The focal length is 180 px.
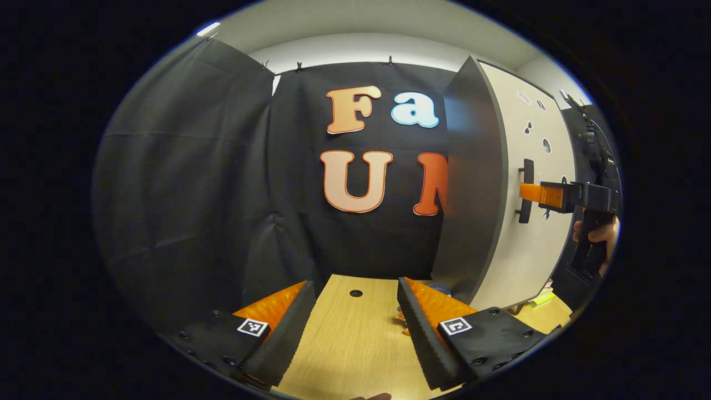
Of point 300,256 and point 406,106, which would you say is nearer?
point 406,106

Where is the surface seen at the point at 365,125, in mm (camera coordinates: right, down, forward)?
(47, -404, 750)

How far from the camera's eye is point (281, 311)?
8.8 centimetres

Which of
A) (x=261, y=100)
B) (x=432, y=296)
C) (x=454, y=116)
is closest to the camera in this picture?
(x=432, y=296)

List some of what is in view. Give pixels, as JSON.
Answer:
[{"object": "wooden table", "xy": [344, 344]}]

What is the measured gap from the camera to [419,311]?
87 millimetres

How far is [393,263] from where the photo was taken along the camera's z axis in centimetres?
78.8

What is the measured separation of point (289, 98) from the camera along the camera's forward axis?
29.48 inches

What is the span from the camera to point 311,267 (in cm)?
89.3

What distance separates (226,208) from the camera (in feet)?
1.801

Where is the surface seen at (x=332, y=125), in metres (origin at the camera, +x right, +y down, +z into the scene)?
(-0.109, -0.417, 0.770)

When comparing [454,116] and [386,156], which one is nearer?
[454,116]

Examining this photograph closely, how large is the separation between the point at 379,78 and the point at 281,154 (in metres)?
0.694

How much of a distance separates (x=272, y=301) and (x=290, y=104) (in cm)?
97.7

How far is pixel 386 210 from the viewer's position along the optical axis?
762mm

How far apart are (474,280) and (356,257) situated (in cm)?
60.1

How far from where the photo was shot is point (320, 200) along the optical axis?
2.701 feet

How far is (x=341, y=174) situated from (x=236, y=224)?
20.58 inches
